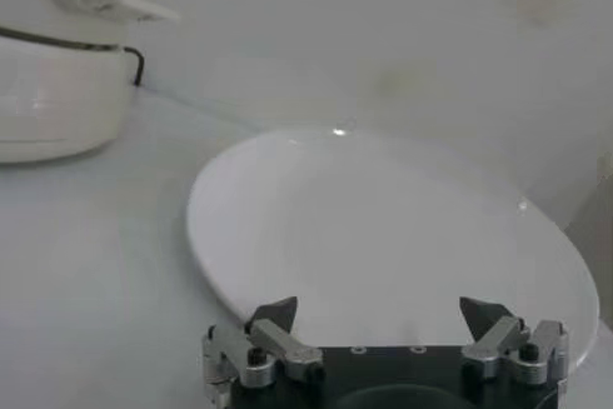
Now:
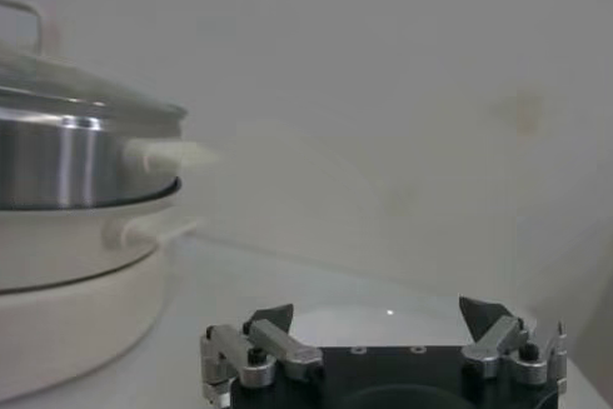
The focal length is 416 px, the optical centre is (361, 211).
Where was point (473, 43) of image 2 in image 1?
out of view
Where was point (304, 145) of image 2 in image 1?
[296, 2]
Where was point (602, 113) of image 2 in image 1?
out of view
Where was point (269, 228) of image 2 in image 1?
[247, 94]
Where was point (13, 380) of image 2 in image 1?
out of view
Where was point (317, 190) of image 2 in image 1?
[304, 57]
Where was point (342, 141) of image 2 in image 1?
[339, 4]
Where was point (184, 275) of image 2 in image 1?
[147, 119]
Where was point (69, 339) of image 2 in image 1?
[0, 109]
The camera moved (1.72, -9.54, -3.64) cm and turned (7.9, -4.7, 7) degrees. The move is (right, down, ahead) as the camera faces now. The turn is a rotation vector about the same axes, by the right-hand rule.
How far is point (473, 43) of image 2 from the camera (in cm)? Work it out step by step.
In image 1: out of view, so can't triangulate
Depth ≈ 61.1 cm
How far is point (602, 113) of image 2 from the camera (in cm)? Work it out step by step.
In image 1: out of view, so can't triangulate
Depth ≈ 63.2 cm
